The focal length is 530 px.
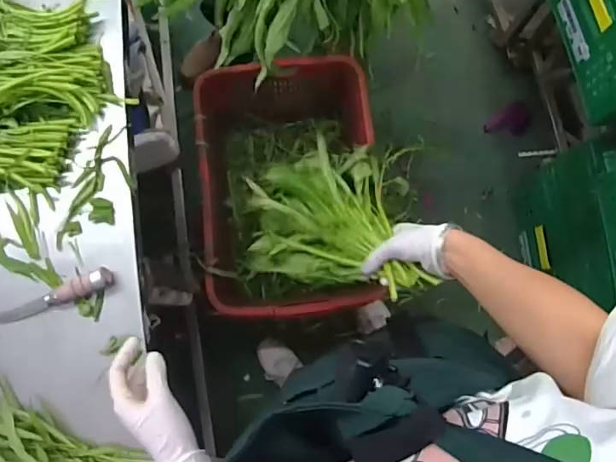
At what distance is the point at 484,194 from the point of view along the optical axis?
148.6 cm

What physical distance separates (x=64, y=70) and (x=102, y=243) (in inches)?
9.44

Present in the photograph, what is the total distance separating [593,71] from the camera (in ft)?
2.918

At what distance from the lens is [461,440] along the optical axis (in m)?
0.265

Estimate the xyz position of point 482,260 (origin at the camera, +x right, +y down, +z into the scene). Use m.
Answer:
(0.180, 0.033, 0.519)

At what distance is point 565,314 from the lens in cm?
42.8

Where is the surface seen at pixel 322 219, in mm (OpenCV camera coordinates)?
(18, -15, 657)

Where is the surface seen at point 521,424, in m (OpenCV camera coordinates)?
(0.117, 0.107, 0.255)

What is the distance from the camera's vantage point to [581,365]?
397 millimetres

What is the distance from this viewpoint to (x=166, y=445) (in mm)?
431

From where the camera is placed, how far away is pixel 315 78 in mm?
1266

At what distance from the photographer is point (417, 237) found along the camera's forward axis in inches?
22.86

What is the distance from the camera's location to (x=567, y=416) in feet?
0.792
